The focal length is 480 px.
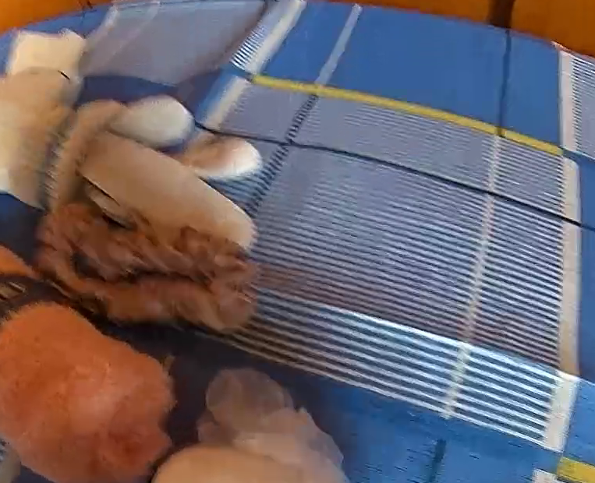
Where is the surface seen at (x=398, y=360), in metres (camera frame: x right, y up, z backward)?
(0.033, -0.038, -0.151)

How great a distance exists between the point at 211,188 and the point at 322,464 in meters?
0.134

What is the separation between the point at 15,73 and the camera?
0.795ft

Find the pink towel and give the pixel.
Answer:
(65,404)

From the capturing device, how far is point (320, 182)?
8.08 inches

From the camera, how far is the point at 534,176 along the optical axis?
0.204 m

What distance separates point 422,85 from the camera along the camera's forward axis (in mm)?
246

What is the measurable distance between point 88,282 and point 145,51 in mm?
214

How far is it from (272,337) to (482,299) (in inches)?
3.05

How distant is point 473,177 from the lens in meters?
0.204

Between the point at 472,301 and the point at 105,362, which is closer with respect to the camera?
the point at 105,362

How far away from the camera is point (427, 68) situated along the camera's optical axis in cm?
25.5

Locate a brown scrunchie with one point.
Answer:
(143, 272)

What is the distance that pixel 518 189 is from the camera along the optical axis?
0.199 metres

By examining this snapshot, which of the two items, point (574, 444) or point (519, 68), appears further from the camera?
point (519, 68)

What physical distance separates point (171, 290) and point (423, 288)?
0.289 ft

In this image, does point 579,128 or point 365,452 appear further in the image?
point 579,128

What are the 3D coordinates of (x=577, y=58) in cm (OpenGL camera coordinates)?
(17.5, 13.0, -25.6)

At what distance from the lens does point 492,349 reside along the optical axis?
15.0cm
